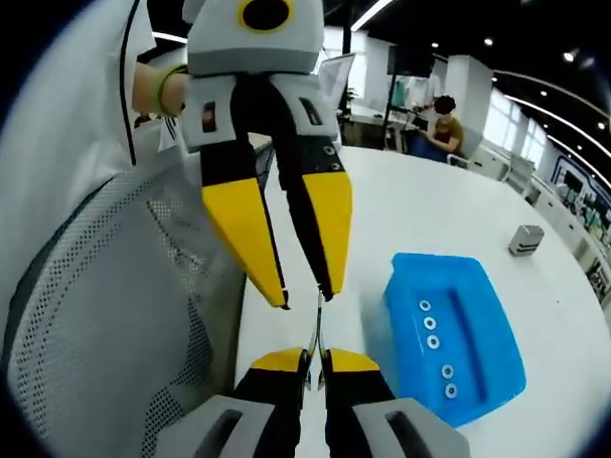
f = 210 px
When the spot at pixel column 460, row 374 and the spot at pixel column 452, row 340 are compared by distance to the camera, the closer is the spot at pixel column 460, row 374.
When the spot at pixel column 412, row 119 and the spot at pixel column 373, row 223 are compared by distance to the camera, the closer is the spot at pixel column 373, row 223.
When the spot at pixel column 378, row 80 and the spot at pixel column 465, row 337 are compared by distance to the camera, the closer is the spot at pixel column 465, row 337.
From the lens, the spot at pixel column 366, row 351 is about 17 cm away.
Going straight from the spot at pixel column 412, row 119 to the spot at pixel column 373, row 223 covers 222 cm.
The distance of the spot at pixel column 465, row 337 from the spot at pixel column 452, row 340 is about 2 cm.
